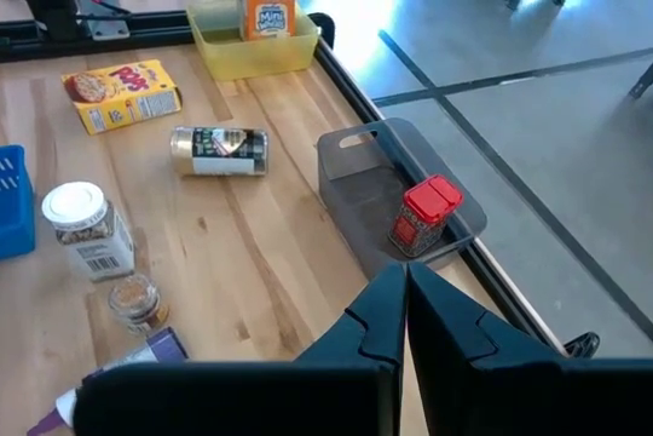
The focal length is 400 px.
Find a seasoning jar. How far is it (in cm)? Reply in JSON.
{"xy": [85, 219], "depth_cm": 32.9}
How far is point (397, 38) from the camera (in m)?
2.485
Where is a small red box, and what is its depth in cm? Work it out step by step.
Pixel: (434, 198)
Edge pixels: (400, 250), (445, 178)
Span in pixels = √((445 − 400)² + (250 − 178)²) = 85 px
Actual span ≈ 10.2 cm
Depth = focal length × actual span ÷ span in pixels = 400 × 10.2 ÷ 85 = 48.0 cm
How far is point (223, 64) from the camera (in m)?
0.600
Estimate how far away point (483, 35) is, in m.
2.720
